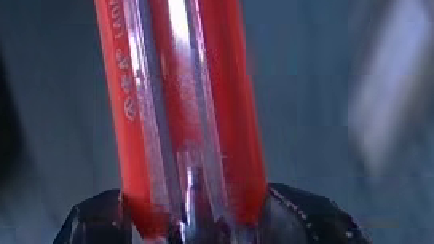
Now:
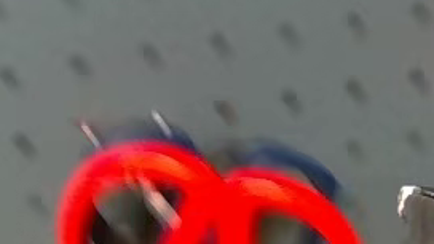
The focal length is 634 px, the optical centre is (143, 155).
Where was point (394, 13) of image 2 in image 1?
out of view
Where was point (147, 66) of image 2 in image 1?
out of view
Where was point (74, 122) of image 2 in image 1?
out of view
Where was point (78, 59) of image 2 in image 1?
out of view
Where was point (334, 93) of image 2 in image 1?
out of view
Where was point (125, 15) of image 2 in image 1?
out of view
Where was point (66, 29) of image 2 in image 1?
out of view
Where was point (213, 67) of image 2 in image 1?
out of view
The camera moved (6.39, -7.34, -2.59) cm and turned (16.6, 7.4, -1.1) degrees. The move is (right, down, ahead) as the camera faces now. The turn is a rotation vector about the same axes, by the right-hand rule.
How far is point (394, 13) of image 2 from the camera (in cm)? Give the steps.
In image 1: out of view, so can't triangulate
Depth ~ 20.9 cm
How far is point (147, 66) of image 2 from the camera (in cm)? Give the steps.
In image 1: out of view, so can't triangulate
Depth ~ 20.8 cm
